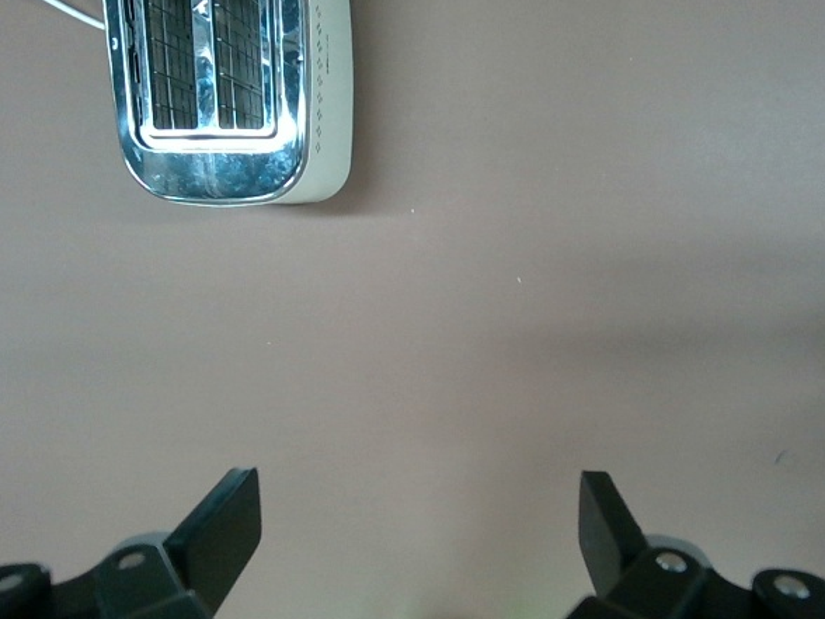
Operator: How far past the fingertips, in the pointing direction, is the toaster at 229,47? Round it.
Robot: 11 in
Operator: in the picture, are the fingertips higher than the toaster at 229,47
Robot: no
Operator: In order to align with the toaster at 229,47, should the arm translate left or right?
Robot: left
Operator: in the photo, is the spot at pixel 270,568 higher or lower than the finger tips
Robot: lower
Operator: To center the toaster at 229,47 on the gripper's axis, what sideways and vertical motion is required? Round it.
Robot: left by 7 in / up by 9 in
